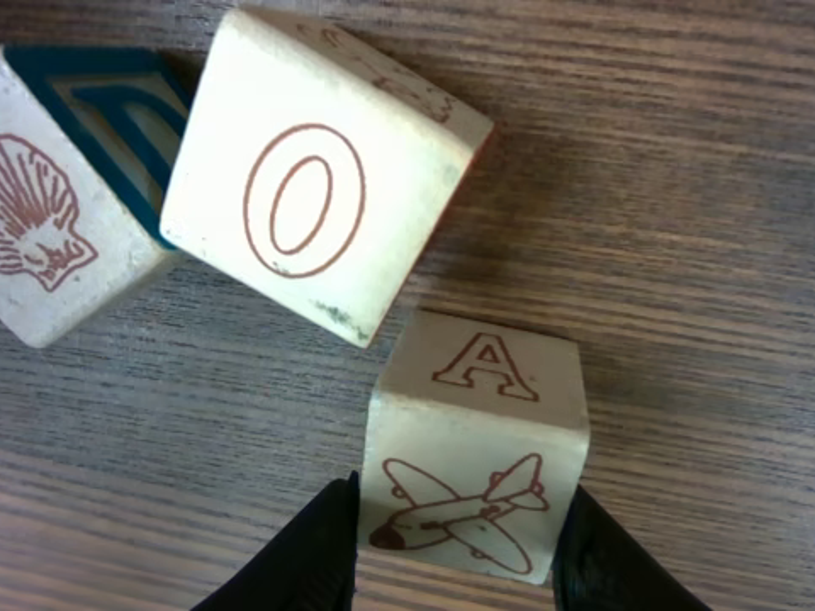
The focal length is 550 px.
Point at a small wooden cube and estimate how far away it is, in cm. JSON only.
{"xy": [50, 138], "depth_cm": 6.5}
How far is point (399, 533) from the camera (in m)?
0.08
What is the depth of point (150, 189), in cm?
7.2
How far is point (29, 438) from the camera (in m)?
0.13
